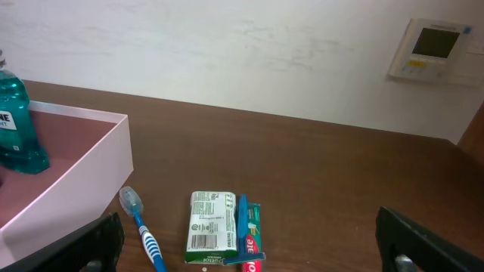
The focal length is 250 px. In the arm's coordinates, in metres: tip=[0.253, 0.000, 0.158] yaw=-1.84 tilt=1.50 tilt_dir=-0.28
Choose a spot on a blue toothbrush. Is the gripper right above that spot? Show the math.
Blue toothbrush: at (130, 200)
Spot straight below the gripper: below the image
Offset right in the image ≈ -0.112 m
Offset up in the image ≈ 0.149 m
Image right, in the arm's axes = (cos(yaw), sin(yaw)) = (cos(-1.84), sin(-1.84)) = (-0.266, -0.964)
Image up, in the arm's axes = (-sin(yaw), cos(yaw)) = (0.964, -0.266)
Move = offset right * image right + offset up * image up = -0.112 * (-0.266, -0.964) + 0.149 * (0.964, -0.266) = (0.173, 0.068) m
New position = tip + move = (0.253, 0.000) + (0.173, 0.068) = (0.426, 0.068) m
Distance to move = sqrt(0.173^2 + 0.068^2) = 0.186 m
Lined up (within 0.02 m)? 0.186 >= 0.02, so no
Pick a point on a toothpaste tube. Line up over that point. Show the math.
Toothpaste tube: at (254, 223)
Spot straight below the gripper: below the image
Offset right in the image ≈ 0.038 m
Offset up in the image ≈ 0.139 m
Image right, in the arm's axes = (cos(yaw), sin(yaw)) = (cos(-1.84), sin(-1.84)) = (-0.266, -0.964)
Image up, in the arm's axes = (-sin(yaw), cos(yaw)) = (0.964, -0.266)
Move = offset right * image right + offset up * image up = 0.038 * (-0.266, -0.964) + 0.139 * (0.964, -0.266) = (0.124, -0.074) m
New position = tip + move = (0.253, 0.000) + (0.124, -0.074) = (0.377, -0.074) m
Distance to move = sqrt(0.124^2 + (-0.074)^2) = 0.144 m
Lined up to begin with (within 0.02 m)? 0.144 >= 0.02, so no
